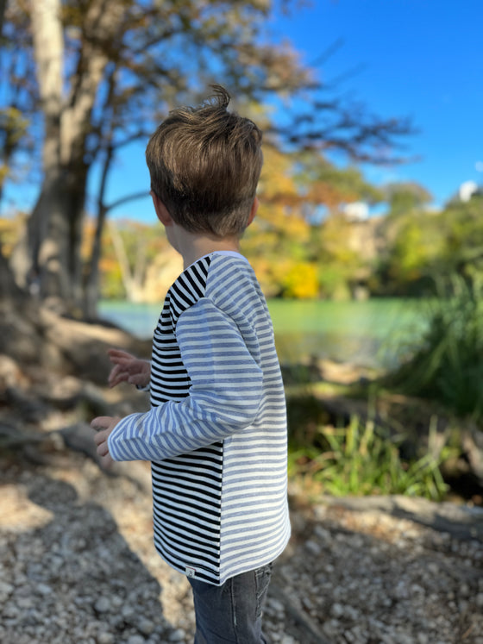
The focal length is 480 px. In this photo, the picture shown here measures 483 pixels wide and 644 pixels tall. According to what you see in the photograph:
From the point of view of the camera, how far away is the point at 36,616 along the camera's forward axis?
1547mm

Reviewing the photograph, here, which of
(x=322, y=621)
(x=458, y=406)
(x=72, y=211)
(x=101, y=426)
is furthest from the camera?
(x=72, y=211)

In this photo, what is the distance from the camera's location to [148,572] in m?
1.87

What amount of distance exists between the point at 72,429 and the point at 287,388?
161 cm

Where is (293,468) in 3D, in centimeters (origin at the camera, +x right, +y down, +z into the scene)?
(33, 92, 300)

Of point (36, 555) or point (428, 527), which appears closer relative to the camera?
point (36, 555)

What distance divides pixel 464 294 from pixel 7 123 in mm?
4654

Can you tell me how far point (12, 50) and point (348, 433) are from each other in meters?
8.88

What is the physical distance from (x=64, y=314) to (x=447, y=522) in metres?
4.32

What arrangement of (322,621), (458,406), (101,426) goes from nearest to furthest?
(101,426) < (322,621) < (458,406)

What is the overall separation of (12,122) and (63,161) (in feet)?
6.17

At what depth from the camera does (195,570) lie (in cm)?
94

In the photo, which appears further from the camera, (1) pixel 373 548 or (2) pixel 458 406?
(2) pixel 458 406

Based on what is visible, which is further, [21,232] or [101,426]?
[21,232]

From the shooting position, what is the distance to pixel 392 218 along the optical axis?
28.1 metres

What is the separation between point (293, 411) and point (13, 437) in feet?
6.13

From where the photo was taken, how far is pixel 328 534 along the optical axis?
230 centimetres

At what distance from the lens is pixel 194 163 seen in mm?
913

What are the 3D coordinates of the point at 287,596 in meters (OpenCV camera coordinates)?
(0.17, 1.03, 1.79)

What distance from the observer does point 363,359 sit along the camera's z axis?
286 inches

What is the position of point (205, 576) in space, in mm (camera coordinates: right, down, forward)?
(-69, 494, 926)

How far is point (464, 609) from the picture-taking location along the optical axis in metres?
1.77

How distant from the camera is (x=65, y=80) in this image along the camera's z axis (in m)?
7.39
